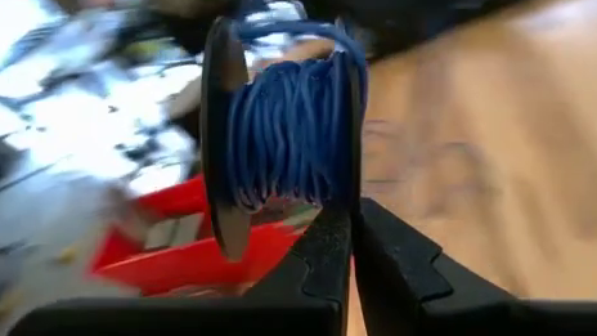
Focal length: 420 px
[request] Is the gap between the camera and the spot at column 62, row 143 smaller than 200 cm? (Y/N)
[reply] N
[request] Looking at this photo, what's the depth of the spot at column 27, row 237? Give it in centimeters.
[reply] The depth is 314.2 cm.
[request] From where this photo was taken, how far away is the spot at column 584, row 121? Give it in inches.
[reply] Roughly 15.2 in.
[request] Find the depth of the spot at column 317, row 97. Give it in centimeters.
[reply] Around 11.8 cm.
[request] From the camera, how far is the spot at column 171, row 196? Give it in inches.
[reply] Close to 20.8 in.
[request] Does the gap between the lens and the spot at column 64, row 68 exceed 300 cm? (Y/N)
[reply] N
